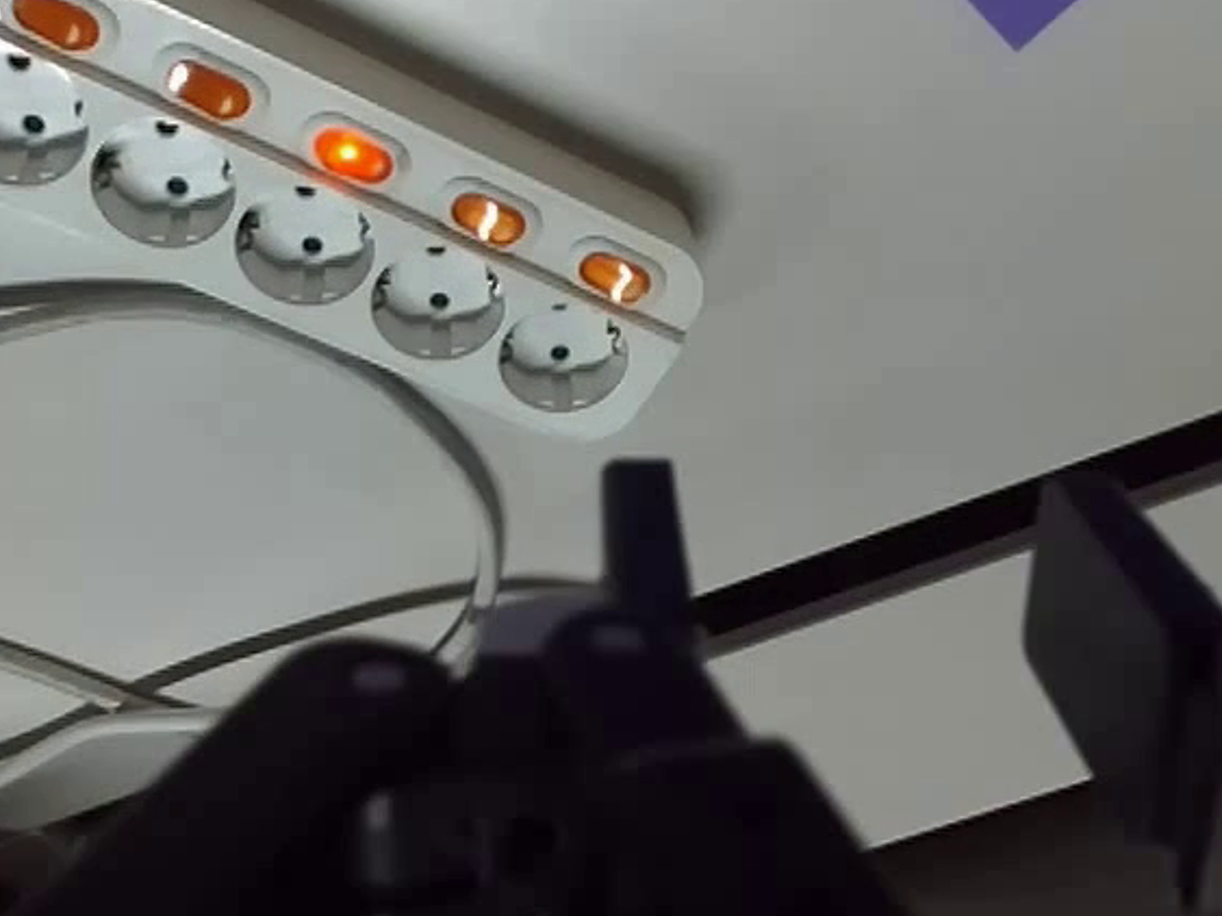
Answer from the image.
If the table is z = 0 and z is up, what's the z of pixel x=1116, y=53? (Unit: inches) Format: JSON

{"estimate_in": 0.0}

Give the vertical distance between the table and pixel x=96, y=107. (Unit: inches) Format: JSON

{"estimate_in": 1.4}

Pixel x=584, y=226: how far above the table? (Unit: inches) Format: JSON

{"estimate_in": 1.4}

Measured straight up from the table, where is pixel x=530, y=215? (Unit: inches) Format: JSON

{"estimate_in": 1.4}

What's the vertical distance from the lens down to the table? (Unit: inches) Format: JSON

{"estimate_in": 17.0}

